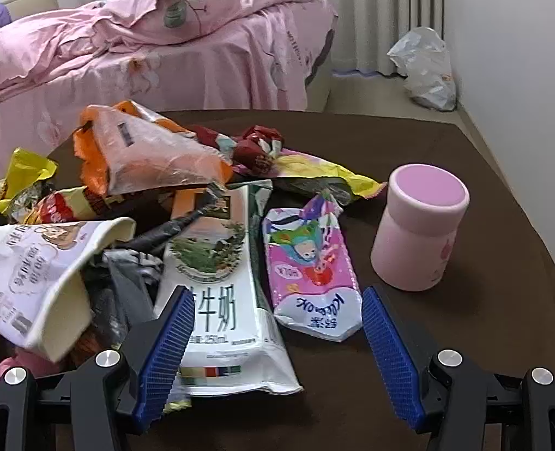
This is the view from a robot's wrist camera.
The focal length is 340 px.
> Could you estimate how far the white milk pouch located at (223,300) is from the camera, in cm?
The depth is 16.7 centimeters.
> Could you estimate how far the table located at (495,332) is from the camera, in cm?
The depth is 17.1 centimeters.
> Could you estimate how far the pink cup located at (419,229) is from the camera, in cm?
The depth is 17.3 centimeters.
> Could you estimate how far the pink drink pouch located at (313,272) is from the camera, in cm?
The depth is 21.3 centimeters.
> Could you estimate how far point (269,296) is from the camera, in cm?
The depth is 19.7 centimeters.
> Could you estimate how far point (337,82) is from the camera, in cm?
The depth is 192.8 centimeters.
